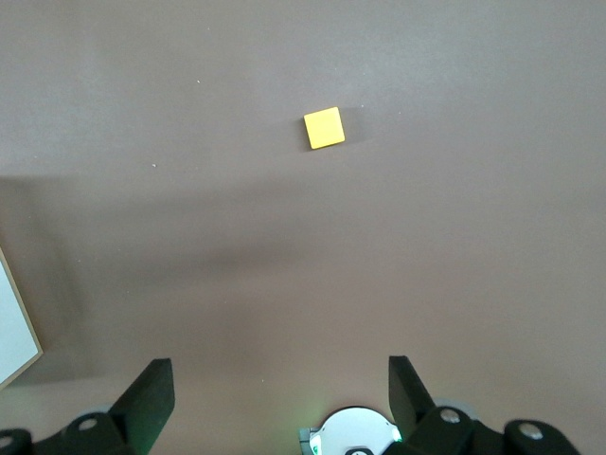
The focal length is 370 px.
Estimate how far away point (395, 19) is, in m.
0.525
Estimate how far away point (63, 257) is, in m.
0.646
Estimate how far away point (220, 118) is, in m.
0.572
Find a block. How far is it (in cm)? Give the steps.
Position in the image: (325, 127)
Opposite edges: (320, 111), (329, 145)
Apparent size = sqrt((329 - 320)**2 + (145 - 111)**2) = 35 px
Actual size ~ 4.9 cm
Distance from the camera = focal length * actual size / apparent size = 370 * 4.9 / 35 = 51.8 cm
